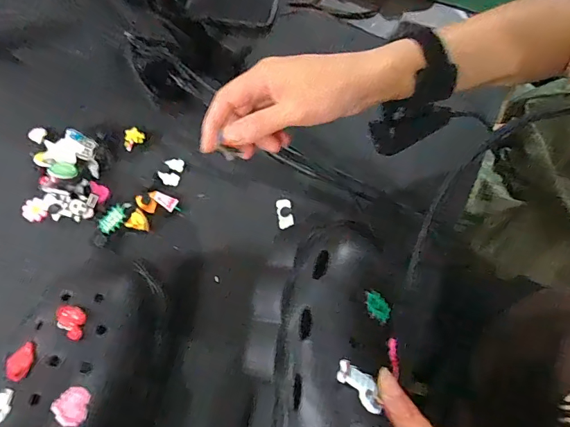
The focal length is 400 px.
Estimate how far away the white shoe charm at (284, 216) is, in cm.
41.7
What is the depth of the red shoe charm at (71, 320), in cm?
29.6
